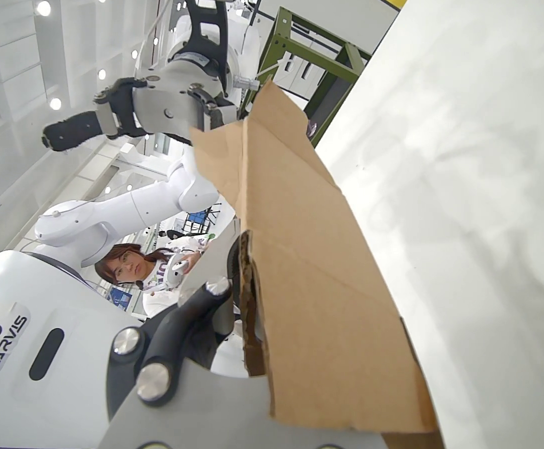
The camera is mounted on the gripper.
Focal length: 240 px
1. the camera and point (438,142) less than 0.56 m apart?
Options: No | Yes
Yes
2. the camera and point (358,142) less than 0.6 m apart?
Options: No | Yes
Yes
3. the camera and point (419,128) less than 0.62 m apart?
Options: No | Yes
Yes
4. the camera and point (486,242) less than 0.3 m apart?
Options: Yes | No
Yes
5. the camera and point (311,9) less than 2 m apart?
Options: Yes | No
Yes
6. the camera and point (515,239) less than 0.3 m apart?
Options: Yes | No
Yes
